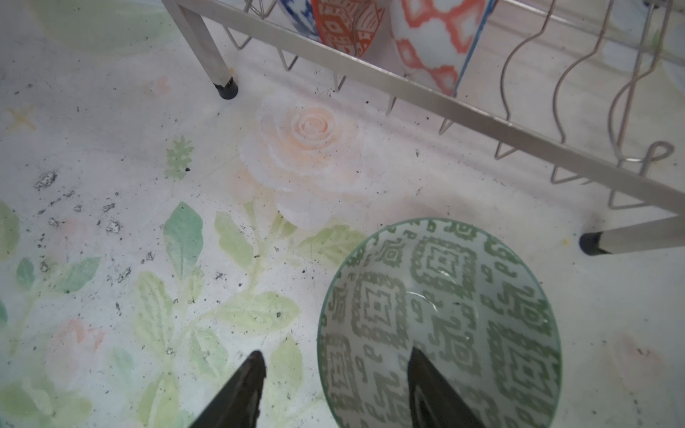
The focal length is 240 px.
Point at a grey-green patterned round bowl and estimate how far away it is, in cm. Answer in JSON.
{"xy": [444, 303], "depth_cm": 16.5}
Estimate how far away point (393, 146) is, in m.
0.195
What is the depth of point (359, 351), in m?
0.156
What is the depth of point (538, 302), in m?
0.125
